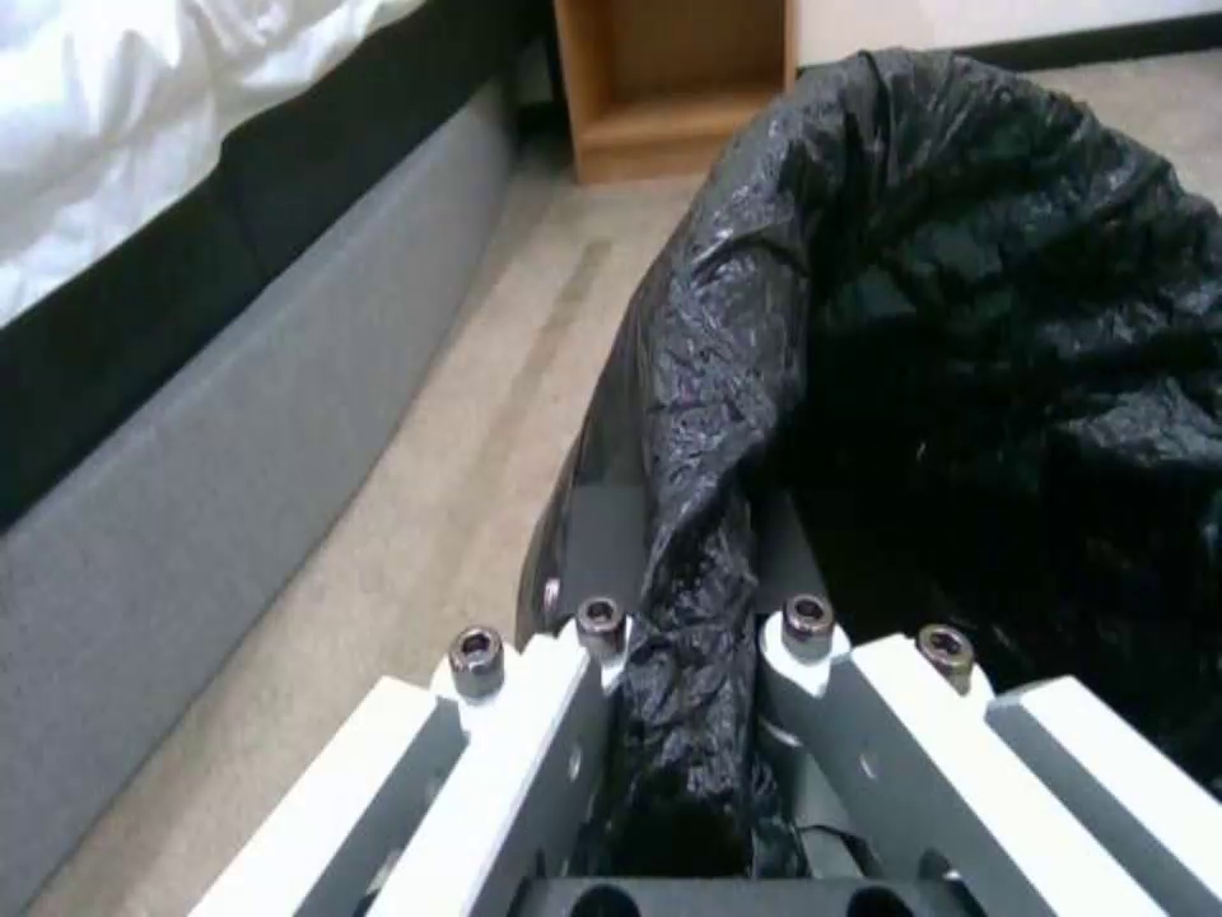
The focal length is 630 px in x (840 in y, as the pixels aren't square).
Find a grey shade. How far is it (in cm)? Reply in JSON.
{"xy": [138, 575], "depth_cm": 47.9}
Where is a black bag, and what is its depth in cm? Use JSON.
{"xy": [927, 313], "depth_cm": 17.1}
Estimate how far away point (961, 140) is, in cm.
14.8
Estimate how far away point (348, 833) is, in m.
0.073
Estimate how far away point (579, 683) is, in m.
0.089
